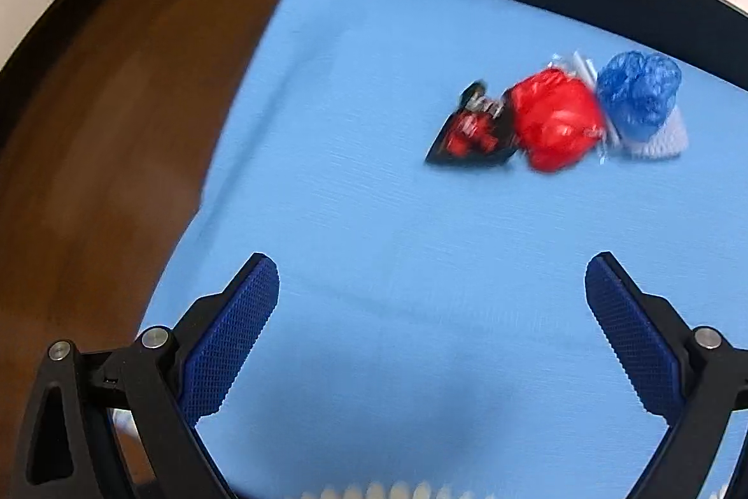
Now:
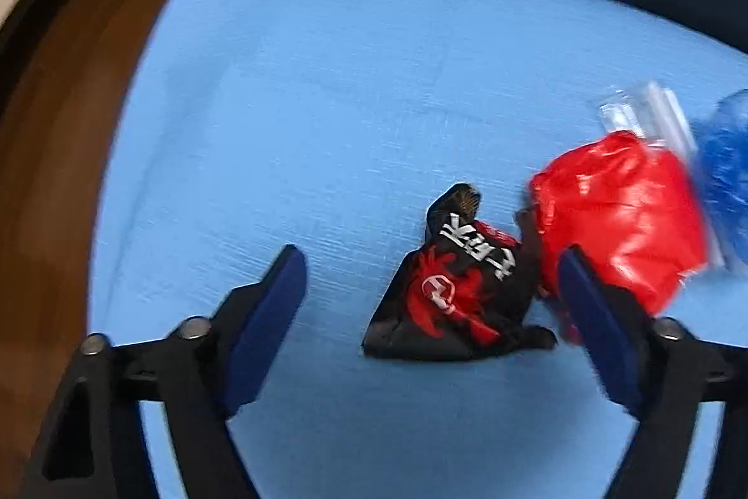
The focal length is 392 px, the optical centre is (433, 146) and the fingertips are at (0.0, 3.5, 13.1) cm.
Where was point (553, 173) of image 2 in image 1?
[521, 84]
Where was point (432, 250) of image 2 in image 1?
[462, 112]
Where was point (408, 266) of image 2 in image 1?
[451, 120]
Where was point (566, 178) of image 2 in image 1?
[527, 86]
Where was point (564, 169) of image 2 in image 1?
[526, 82]
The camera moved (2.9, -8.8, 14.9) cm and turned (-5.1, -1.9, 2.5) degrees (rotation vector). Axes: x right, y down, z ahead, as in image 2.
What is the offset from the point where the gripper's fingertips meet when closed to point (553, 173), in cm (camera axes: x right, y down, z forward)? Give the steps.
Match in image 1: (521, 84)
Lens distortion: small
Without the rotation = (521, 84) rotated by (5.1, 1.9, -2.5) degrees = (533, 43)
Disparity in y = 43 − 173 = -130 px
Pixels from centre = 43 − 146 = -103 px
Depth = (focal length × move down − pixels from centre × move ahead) ÷ disparity = (392 × (-8.8) − (-103) × 14.9) ÷ (-130) = (-3449.6 − (-1534.7)) ÷ (-130) = -1914.9 ÷ (-130) = 14.7 cm
Right of the camera ≈ 4.7 cm
Down from the camera ≈ 1.1 cm
Offset = (right, down, depth) − fingertips = (4.7, 1.1, 14.7) − (0.0, 3.5, 13.1) = (4.7, -2.4, 1.6) cm
Between the fingers? no
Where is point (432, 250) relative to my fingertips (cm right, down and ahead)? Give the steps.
Match in image 1: (462, 112)
Lens distortion: small
Without the rotation = (462, 112) rotated by (5.1, 1.9, -2.5) degrees = (473, 75)
Disparity in y = 75 − 250 = -175 px
Pixels from centre = 75 − 146 = -71 px
Depth = (focal length × move down − pixels from centre × move ahead) ÷ disparity = (392 × (-8.8) − (-71) × 14.9) ÷ (-175) = (-3449.6 − (-1057.9)) ÷ (-175) = -2391.7 ÷ (-175) = 13.7 cm
Right of the camera = (x − centre x) × depth ÷ focal length = (432 − 433) × 13.7 ÷ 392 = 0.0 cm
Down from the camera = (y − centre y) × depth ÷ focal length = (250 − 146) × 13.7 ÷ 392 = 3.6 cm
Offset = (right, down, depth) − fingertips = (0.0, 3.6, 13.7) − (0.0, 3.5, 13.1) = (0.0, 0.1, 0.6) cm
Between the fingers? maybe
